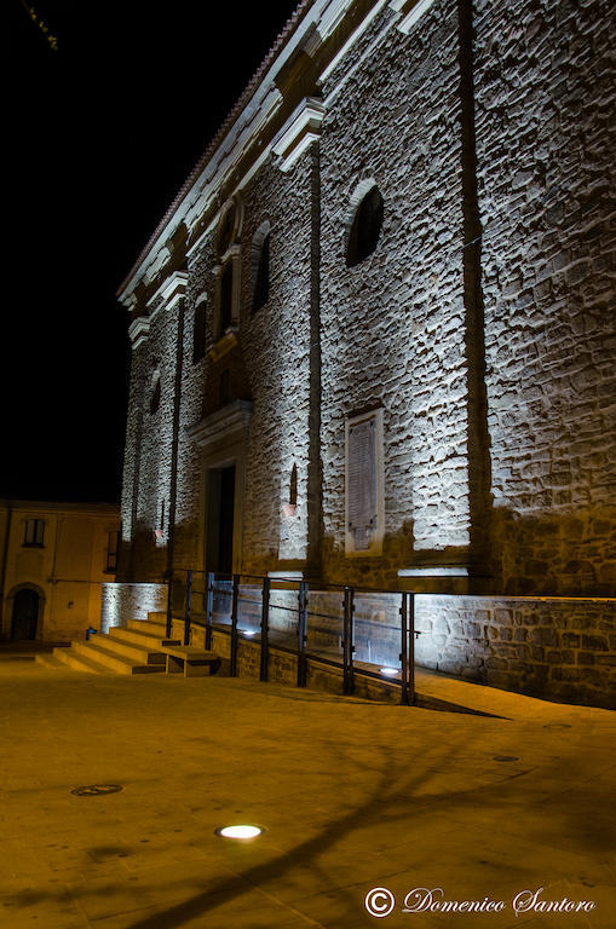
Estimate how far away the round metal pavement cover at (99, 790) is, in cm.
331.6
